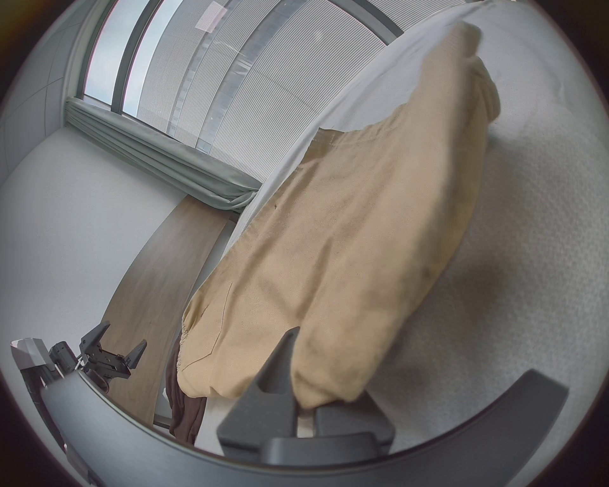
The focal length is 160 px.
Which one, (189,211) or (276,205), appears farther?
(189,211)

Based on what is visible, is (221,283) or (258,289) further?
(221,283)

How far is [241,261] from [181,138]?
1.425 metres

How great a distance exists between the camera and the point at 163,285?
0.710 meters

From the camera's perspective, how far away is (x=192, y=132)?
0.934 m

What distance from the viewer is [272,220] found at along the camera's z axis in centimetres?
19.2

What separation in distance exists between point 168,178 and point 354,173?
4.645 feet

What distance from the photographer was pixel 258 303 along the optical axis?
13.3 centimetres

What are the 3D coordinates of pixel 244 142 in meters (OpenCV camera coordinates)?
(-0.419, -0.715, 1.009)

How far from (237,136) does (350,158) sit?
119.4 centimetres

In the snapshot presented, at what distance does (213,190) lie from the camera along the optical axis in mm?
1075

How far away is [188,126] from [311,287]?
1.483 meters

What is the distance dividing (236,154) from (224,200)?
0.355 meters

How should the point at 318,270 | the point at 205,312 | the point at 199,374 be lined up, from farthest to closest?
1. the point at 205,312
2. the point at 199,374
3. the point at 318,270

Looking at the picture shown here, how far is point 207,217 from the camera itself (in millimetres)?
1102

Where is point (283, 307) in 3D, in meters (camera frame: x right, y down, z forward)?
(-0.014, 0.044, 0.110)

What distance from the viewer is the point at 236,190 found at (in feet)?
3.705

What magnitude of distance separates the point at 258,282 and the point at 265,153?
1162mm

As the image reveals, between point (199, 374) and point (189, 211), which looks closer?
point (199, 374)

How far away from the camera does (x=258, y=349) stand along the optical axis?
10.5cm

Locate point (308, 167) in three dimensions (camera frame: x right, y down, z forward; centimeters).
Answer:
(0.5, -9.6, 19.6)

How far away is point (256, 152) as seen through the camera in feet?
3.478

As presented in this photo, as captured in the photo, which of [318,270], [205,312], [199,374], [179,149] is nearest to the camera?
[318,270]
